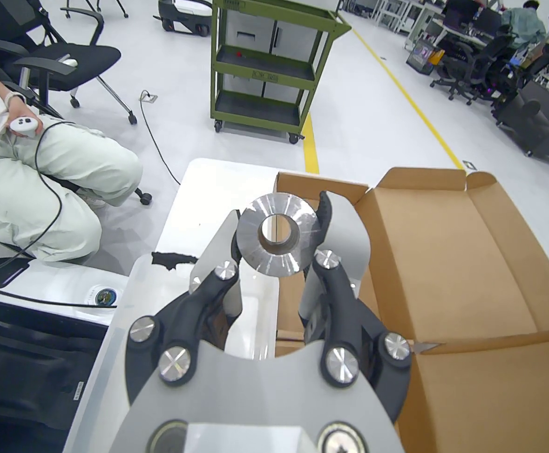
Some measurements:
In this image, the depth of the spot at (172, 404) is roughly 5.3 cm.
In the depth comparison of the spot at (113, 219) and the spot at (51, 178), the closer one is the spot at (51, 178).
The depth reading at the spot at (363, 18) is 423.8 cm.
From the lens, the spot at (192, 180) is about 51.1 cm away.
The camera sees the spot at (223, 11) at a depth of 117.9 cm.
